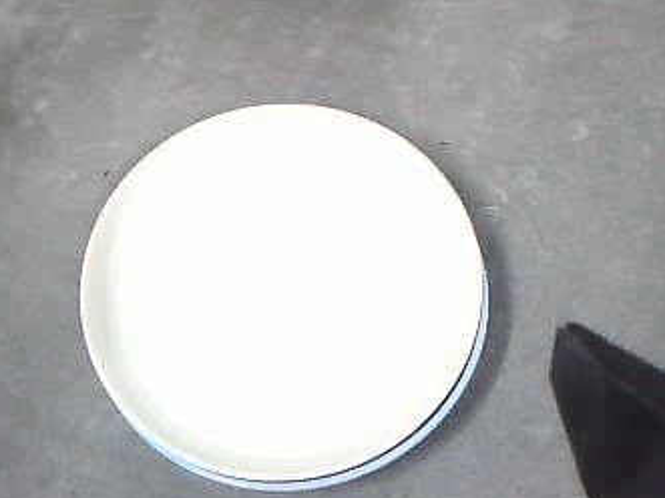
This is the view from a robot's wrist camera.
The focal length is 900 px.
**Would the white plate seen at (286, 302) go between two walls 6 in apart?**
No.

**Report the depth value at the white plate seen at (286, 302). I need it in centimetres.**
47.7

